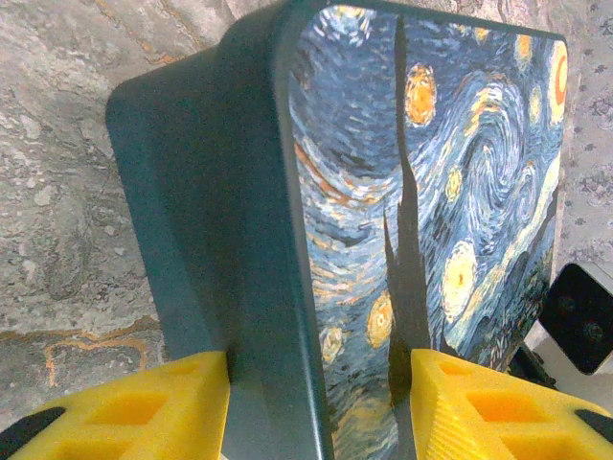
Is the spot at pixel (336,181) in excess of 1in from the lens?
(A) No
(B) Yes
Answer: B
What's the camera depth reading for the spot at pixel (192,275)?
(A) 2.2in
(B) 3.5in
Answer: B
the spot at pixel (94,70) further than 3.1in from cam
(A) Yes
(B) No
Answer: A
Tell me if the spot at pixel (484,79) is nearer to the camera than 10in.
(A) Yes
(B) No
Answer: A
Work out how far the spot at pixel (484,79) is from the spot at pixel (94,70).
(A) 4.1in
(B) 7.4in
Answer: A
